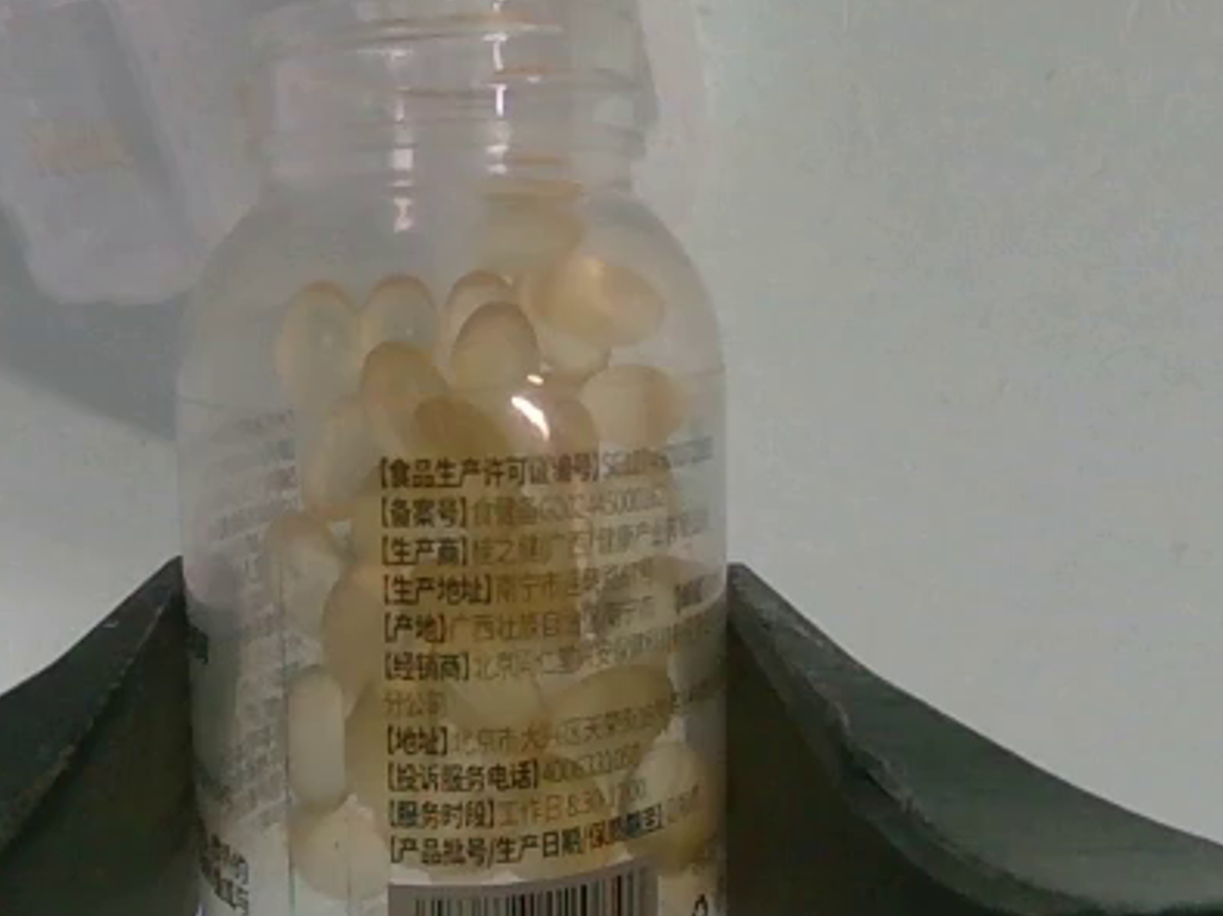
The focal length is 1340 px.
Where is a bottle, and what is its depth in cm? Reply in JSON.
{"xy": [448, 367], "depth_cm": 10.6}
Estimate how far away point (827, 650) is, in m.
0.113
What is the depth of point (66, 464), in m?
0.222
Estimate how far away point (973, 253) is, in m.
0.157
